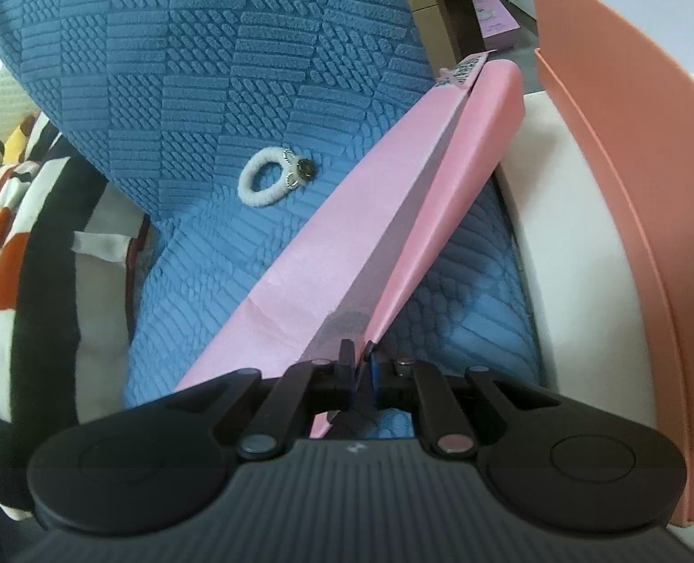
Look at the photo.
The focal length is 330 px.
**Pick the farther one: pixel (552, 44) or pixel (214, 243).**
pixel (214, 243)

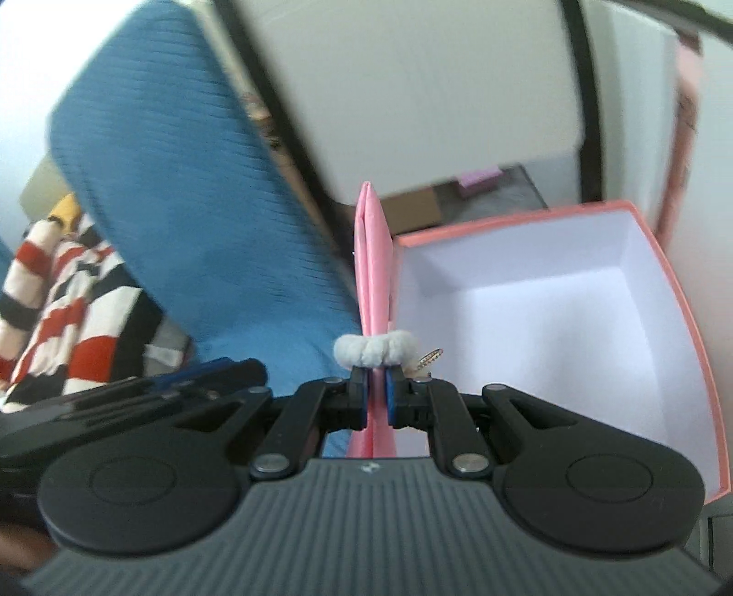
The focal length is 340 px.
**Pick the farther one: pixel (241, 291) or pixel (460, 54).**
pixel (241, 291)

